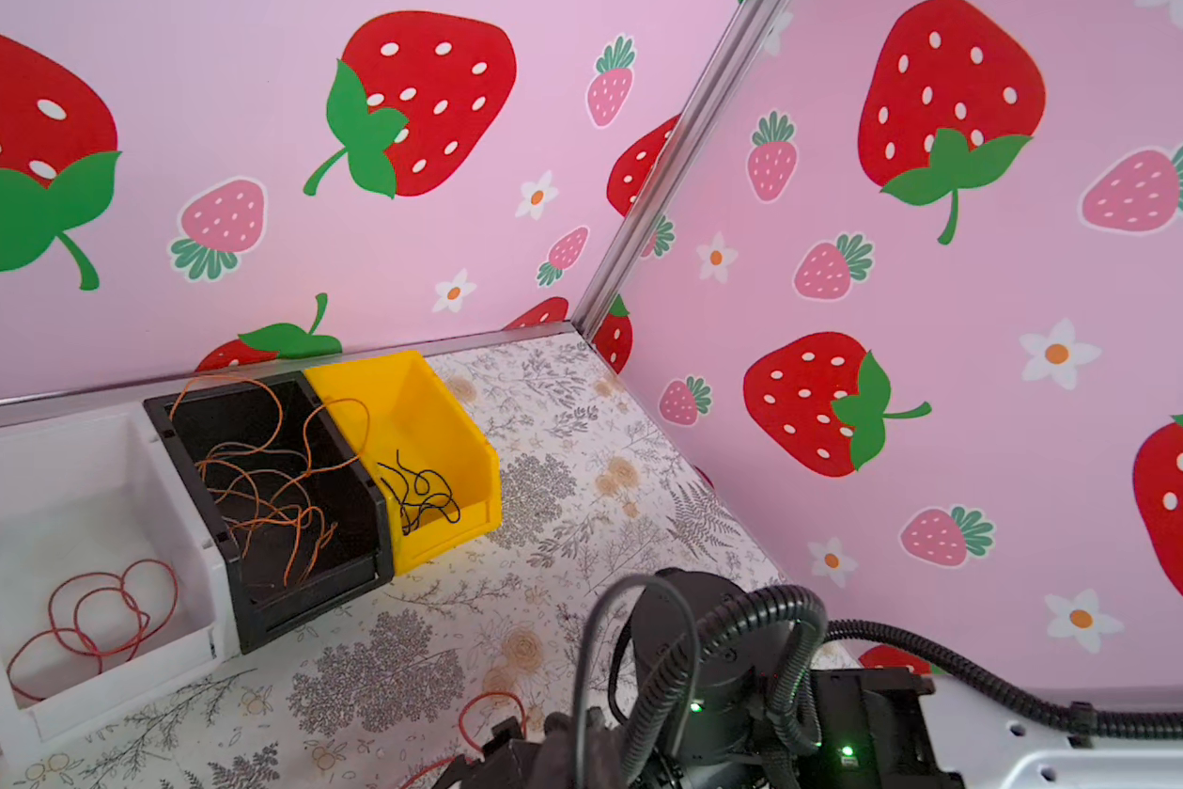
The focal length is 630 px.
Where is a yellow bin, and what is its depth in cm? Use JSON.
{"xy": [406, 408], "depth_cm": 65.2}
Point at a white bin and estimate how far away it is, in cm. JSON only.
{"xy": [44, 497], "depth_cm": 44.7}
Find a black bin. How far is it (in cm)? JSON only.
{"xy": [307, 594], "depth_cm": 46.3}
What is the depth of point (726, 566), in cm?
76.0
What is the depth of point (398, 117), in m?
0.567
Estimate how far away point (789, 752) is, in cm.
27.9
